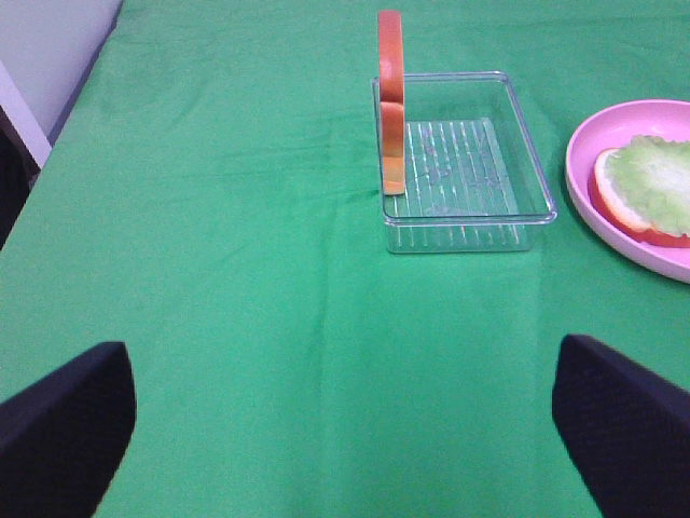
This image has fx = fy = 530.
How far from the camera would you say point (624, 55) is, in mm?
625 mm.
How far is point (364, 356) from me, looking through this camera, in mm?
390 mm.
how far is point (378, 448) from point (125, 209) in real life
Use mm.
308 mm.
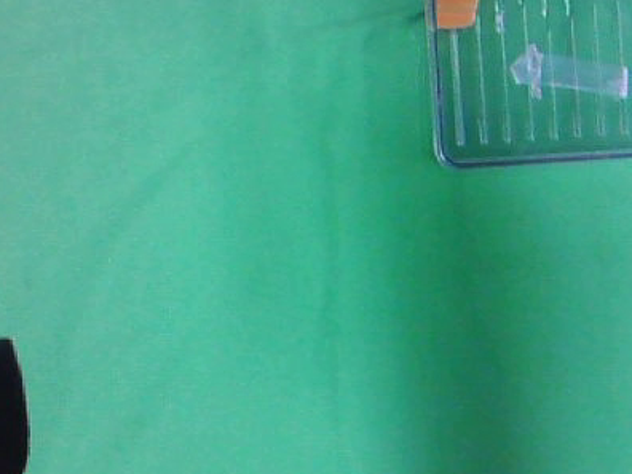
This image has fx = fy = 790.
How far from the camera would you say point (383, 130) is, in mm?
376 mm.
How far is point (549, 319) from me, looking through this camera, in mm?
374 mm.
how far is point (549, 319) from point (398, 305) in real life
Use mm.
72 mm.
